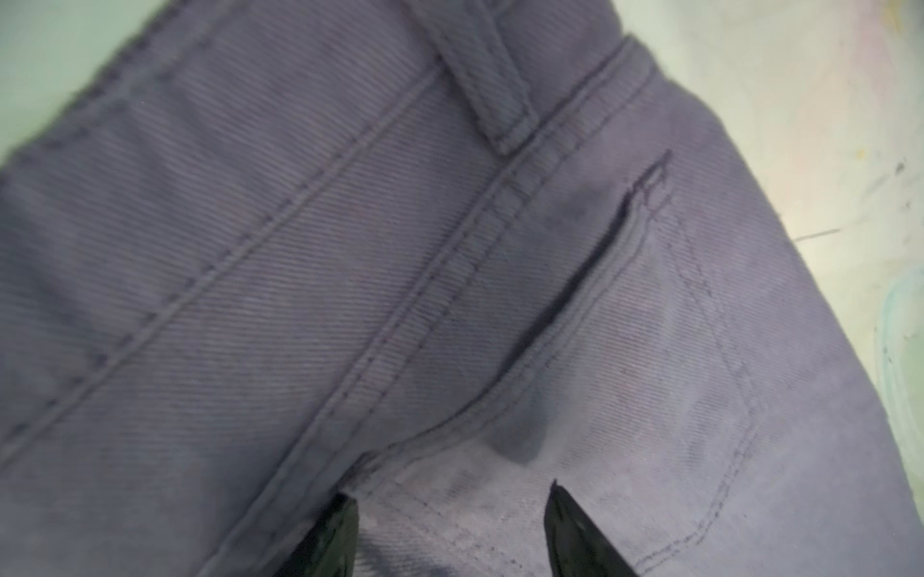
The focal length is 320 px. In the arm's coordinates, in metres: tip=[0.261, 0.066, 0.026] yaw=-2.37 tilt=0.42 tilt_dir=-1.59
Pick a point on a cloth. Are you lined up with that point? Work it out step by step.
Cloth: pixel (325, 291)
Going straight down, the gripper lands at: (450, 472)
Offset right in the image: about -0.032 m
Offset up in the image: about 0.055 m
Image right, in the arm's axes = (cos(yaw), sin(yaw)) = (cos(-2.37), sin(-2.37)) = (-0.717, -0.697)
Image up, in the arm's axes = (-sin(yaw), cos(yaw)) = (0.697, -0.717)
Move = offset right * image right + offset up * image up = -0.032 * (-0.717, -0.697) + 0.055 * (0.697, -0.717) = (0.061, -0.017) m
Goal = tip + move = (0.261, 0.066) + (0.061, -0.017) = (0.322, 0.049) m
Length of the move = sqrt(0.061^2 + (-0.017)^2) = 0.063 m
Lined up (within 0.02 m)? 0.063 >= 0.02, so no
